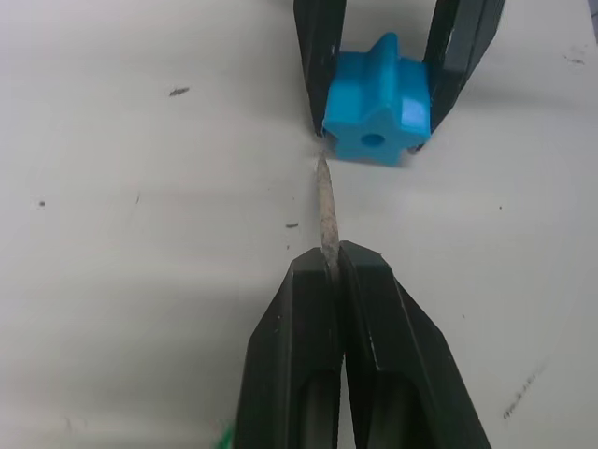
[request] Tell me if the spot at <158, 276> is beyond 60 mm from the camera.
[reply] yes
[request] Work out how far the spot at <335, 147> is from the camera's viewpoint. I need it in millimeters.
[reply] 128 mm
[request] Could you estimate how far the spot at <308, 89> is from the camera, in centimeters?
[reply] 11.8 cm
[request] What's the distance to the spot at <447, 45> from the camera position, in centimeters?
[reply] 10.6 cm
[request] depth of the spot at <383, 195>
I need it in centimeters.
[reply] 12.8 cm
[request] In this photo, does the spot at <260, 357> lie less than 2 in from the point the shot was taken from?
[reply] no
